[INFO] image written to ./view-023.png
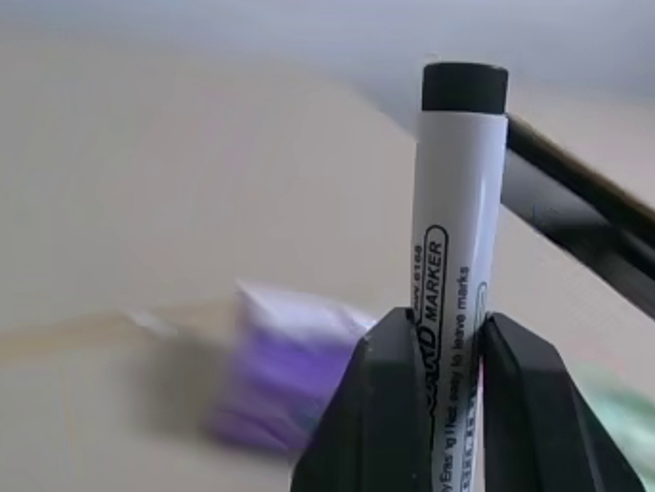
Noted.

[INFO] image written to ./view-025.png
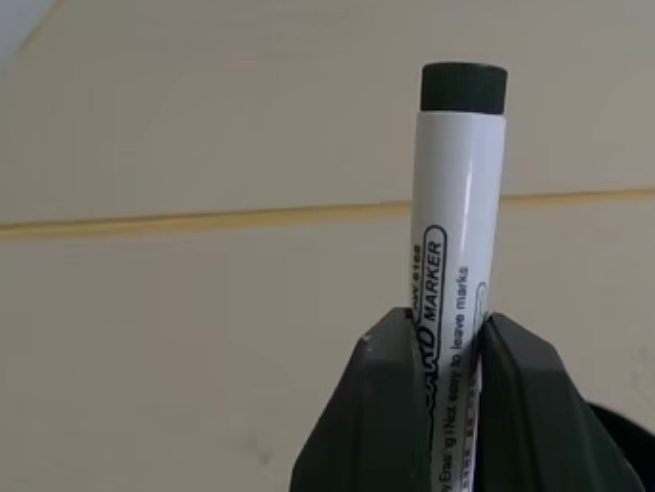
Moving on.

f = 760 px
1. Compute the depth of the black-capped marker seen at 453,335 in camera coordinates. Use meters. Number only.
0.125
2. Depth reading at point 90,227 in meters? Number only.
0.466
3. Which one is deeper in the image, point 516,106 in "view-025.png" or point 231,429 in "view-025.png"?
point 516,106 in "view-025.png"
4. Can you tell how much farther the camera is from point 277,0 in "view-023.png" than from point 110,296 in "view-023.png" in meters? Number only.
0.672
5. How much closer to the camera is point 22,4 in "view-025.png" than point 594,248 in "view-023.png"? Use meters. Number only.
0.646
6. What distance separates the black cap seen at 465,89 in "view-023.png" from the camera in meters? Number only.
0.115
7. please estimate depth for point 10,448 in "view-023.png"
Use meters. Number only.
0.410
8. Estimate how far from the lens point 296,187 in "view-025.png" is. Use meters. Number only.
0.482
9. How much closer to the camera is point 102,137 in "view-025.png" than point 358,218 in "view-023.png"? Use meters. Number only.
0.236
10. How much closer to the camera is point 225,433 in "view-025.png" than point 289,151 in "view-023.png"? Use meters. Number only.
0.574
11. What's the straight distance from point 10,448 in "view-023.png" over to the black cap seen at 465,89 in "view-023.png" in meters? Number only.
0.376
